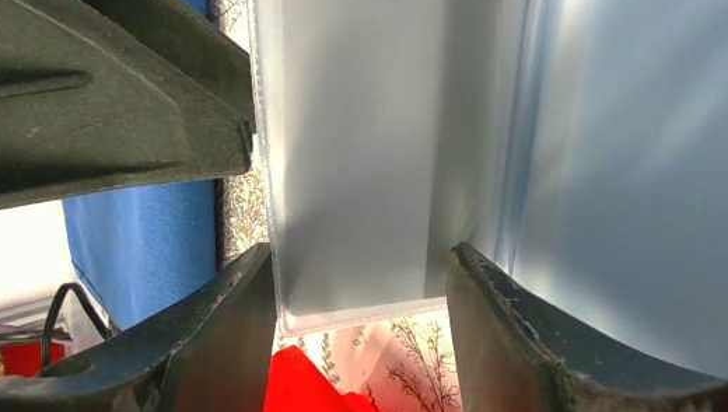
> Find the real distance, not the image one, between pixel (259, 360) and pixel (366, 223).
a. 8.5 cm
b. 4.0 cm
b.
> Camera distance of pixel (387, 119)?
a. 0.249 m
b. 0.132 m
b.
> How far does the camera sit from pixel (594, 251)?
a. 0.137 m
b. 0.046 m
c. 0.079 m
a.
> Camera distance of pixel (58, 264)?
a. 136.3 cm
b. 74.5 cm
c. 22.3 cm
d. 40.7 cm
b.
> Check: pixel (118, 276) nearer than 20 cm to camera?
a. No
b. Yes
a.
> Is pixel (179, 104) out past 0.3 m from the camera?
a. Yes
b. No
b.
